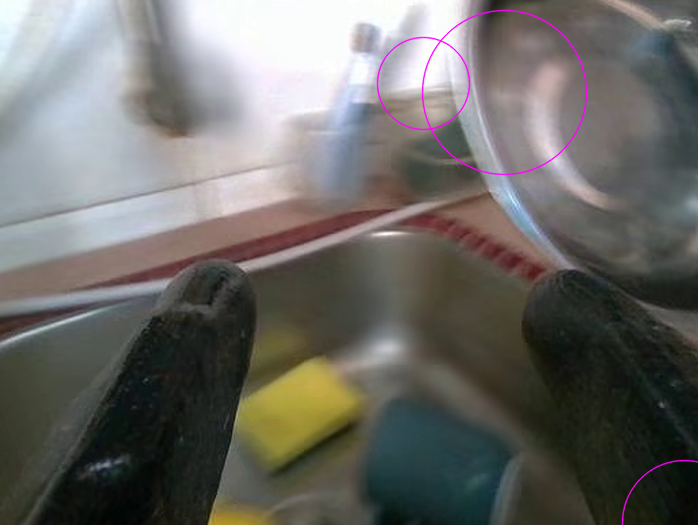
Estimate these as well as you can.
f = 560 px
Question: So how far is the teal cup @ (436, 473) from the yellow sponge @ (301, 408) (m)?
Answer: about 0.145 meters

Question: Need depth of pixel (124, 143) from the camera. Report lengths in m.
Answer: about 0.437 meters

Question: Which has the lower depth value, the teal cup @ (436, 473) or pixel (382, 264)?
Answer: the teal cup @ (436, 473)

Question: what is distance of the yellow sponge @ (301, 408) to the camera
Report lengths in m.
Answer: about 0.464 meters

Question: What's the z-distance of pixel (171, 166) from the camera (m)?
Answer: about 0.465 meters

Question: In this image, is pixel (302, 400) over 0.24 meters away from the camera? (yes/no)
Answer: yes

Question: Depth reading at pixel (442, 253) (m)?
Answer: about 0.463 meters

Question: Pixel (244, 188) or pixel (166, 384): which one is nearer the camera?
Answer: pixel (166, 384)

